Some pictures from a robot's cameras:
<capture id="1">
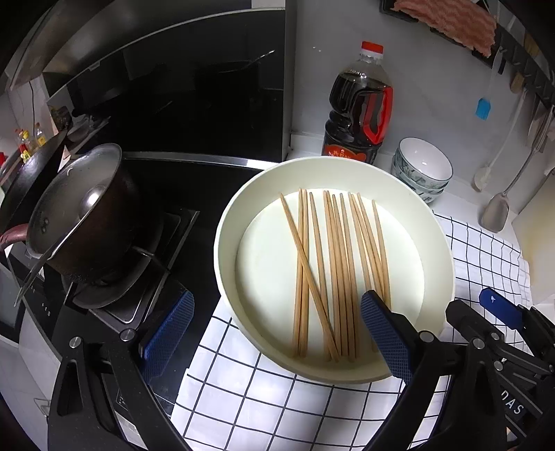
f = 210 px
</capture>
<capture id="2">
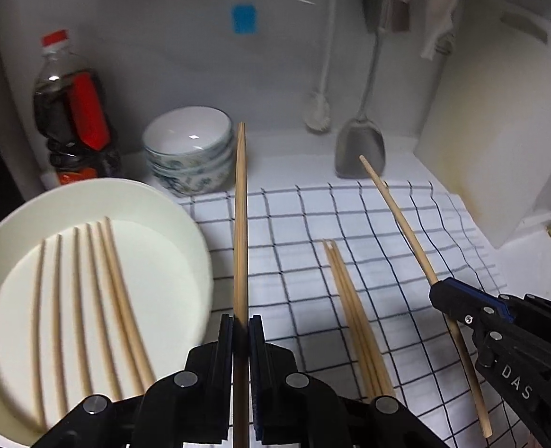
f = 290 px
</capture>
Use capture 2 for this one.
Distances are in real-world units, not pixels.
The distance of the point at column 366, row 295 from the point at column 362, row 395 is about 114 mm.
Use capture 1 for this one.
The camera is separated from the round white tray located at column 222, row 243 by 223 mm.
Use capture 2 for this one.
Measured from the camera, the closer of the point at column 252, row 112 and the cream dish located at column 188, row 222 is the cream dish located at column 188, row 222.
